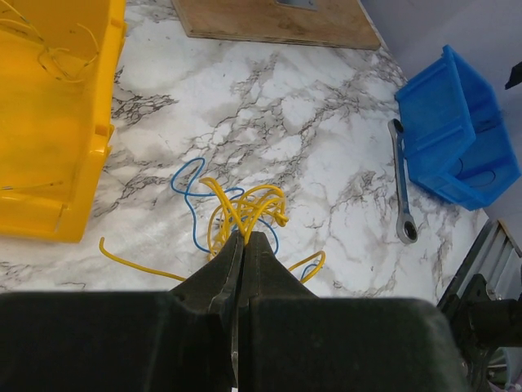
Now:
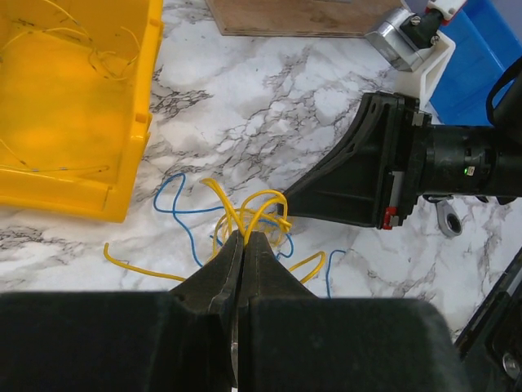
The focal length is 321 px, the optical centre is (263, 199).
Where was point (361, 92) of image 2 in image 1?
[327, 101]
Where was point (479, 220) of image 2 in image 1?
[434, 227]
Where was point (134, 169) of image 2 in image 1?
[93, 185]
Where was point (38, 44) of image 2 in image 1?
out of view
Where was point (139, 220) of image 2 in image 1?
[96, 237]
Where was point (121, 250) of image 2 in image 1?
[77, 271]
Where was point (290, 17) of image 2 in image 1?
[258, 22]
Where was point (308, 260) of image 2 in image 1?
hidden
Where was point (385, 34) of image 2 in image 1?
moved
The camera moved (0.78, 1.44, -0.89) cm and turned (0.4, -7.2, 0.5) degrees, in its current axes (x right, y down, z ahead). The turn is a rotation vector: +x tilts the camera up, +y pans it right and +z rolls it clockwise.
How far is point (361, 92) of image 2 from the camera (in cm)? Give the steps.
Match in image 1: (327, 101)
Lens distortion: small
Without the rotation = (327, 101) rotated by (-0.4, 7.2, -0.5) degrees = (369, 99)
Disparity in x = 369 - 361 = 8 px, too small to triangulate
Estimated depth ≈ 47.2 cm
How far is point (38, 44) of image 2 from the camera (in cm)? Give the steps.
Match in image 1: out of view, so can't triangulate
Estimated depth ≈ 26.9 cm
